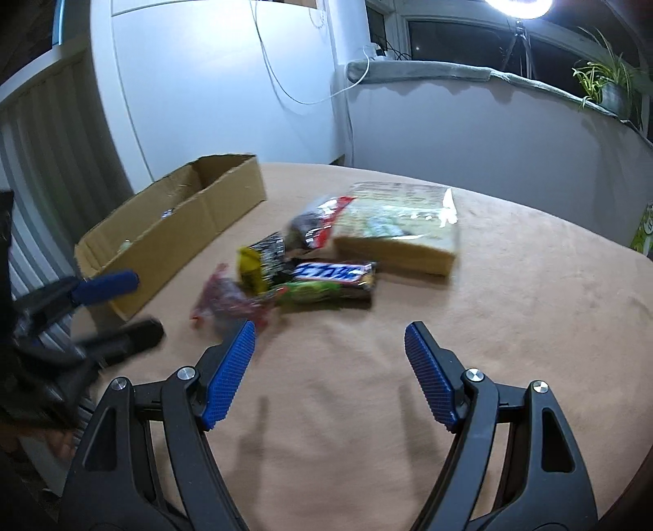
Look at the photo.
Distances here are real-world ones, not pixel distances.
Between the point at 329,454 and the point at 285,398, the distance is 4.5 cm.
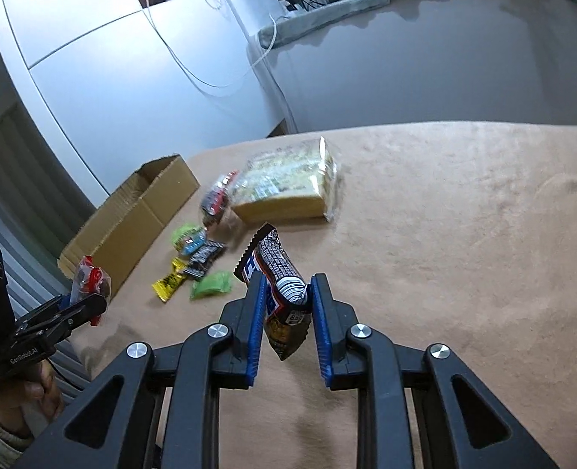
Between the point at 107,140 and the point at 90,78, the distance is 14.0 cm.
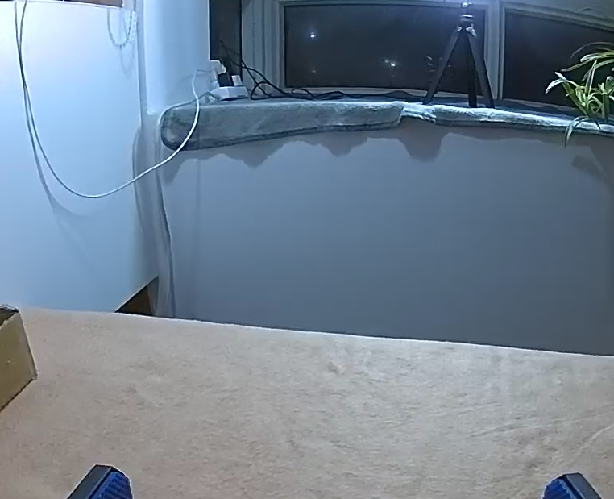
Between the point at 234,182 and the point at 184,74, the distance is 32.0 cm.
